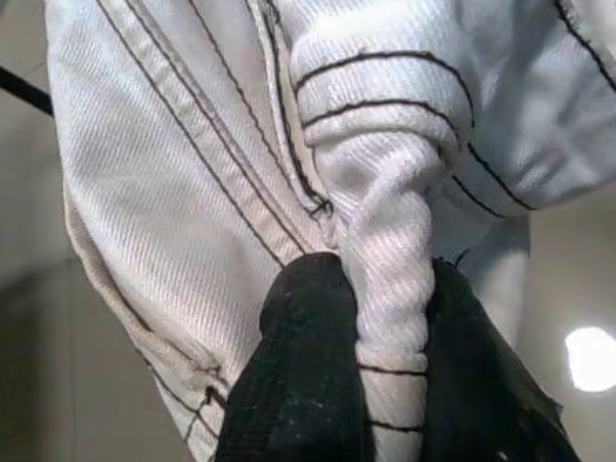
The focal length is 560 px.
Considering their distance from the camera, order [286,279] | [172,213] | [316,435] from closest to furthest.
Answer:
1. [316,435]
2. [286,279]
3. [172,213]

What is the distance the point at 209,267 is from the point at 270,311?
3.2cm

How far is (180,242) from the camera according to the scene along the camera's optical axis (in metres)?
0.10

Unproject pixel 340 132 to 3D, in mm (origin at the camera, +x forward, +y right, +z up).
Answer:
(71, 4, 12)

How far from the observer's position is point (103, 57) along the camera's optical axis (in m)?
0.12

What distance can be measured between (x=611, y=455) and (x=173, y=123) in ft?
2.37

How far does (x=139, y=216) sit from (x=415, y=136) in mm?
60

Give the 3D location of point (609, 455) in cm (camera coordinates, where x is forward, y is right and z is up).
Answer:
(65.1, 36.3, -27.1)

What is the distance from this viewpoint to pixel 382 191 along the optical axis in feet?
0.22

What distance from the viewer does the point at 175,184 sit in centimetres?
11.3

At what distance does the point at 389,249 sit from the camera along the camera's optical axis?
2.58 inches

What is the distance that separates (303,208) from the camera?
10.6 cm

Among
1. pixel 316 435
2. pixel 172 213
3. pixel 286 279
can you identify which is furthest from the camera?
pixel 172 213

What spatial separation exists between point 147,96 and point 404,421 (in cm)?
8.9

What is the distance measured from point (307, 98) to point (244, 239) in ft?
0.12

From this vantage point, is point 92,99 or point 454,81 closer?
point 454,81

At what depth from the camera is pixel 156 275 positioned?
101 millimetres

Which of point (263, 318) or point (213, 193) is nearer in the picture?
point (263, 318)

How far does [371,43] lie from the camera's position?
0.07m

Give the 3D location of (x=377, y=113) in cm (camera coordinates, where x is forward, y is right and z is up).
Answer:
(6.8, 0.9, 1.4)

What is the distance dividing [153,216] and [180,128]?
2.3cm

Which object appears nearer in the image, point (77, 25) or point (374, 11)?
point (374, 11)

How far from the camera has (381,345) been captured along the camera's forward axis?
64mm
